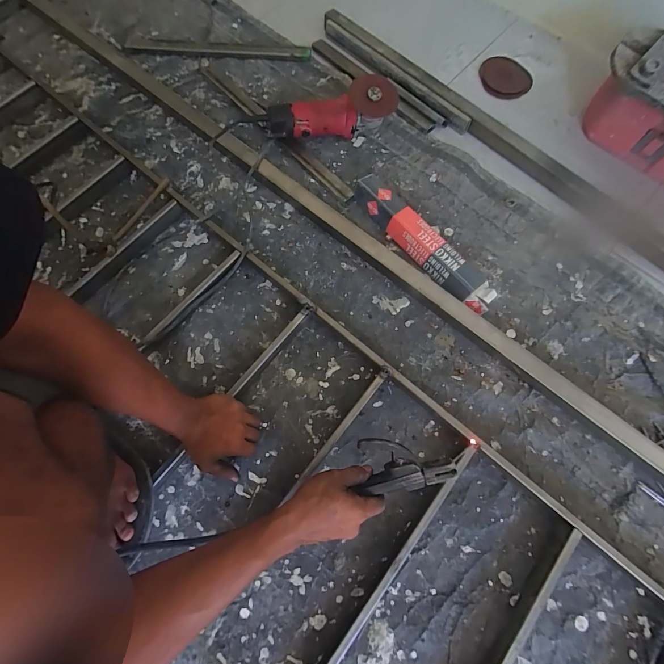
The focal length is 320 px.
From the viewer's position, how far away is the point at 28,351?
258mm

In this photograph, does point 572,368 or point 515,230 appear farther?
point 515,230

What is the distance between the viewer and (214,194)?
67.3 centimetres

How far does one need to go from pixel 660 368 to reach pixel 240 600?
0.784 metres

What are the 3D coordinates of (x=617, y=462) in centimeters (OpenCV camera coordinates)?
(46.3, 21.1, 52.3)

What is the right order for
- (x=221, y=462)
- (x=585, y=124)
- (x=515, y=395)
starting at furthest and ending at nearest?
(x=585, y=124), (x=515, y=395), (x=221, y=462)

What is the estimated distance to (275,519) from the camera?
0.374 m

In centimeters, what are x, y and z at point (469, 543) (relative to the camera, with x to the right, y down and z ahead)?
(21.1, 32.6, 49.6)

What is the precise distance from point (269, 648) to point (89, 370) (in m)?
0.465

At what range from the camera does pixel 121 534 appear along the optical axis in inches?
17.54

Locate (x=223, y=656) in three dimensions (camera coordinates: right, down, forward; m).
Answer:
(-0.155, 0.462, 0.459)

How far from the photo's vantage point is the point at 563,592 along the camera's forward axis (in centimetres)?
47.6

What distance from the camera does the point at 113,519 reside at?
1.487 ft

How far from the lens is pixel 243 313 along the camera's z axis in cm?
60.1

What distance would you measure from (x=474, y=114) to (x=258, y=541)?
886mm

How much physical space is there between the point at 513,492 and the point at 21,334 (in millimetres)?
642

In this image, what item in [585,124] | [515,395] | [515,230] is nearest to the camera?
[515,395]

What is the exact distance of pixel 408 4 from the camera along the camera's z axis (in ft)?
3.258

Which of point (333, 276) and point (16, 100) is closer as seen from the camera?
point (333, 276)

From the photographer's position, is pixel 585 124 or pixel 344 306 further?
pixel 585 124

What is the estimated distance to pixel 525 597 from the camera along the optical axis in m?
0.475

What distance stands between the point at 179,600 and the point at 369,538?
282mm

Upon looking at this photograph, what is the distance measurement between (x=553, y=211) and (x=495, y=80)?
36.7 centimetres
